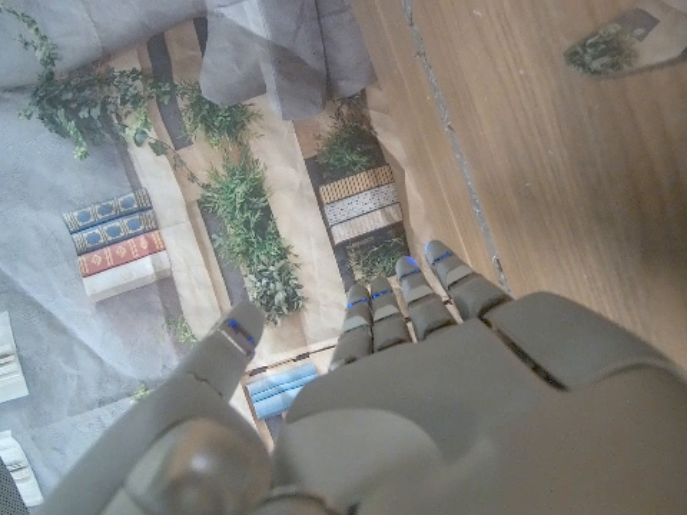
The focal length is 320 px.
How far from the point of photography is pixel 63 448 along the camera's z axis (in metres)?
0.578

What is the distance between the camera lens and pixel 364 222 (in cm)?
51.8

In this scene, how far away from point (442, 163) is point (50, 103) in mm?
599

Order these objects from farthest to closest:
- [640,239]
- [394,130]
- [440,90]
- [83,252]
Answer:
[83,252], [394,130], [440,90], [640,239]

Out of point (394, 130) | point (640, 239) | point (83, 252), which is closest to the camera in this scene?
point (640, 239)

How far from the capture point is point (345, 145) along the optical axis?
1.673 feet

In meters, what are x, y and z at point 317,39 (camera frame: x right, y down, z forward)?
(-0.038, -0.322, 0.531)

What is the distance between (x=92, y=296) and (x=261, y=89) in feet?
1.339

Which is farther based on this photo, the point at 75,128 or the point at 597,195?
the point at 75,128

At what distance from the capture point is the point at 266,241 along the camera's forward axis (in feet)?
1.764

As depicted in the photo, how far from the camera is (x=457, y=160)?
0.871 ft

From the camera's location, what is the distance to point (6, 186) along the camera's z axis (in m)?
0.584

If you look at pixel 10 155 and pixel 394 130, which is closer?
pixel 394 130

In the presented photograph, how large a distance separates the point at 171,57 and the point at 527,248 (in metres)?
0.599

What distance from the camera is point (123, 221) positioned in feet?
1.829

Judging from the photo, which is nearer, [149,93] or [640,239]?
[640,239]

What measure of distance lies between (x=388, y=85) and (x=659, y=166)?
41.1cm

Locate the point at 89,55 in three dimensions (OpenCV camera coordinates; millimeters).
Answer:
(-406, -302, 584)

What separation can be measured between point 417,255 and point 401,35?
29.7 cm

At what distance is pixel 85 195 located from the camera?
22.25 inches

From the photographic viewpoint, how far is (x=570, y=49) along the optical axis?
4.05 inches

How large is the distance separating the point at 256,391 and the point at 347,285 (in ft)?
0.719

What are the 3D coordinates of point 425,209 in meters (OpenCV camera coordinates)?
(0.137, -0.072, 0.514)
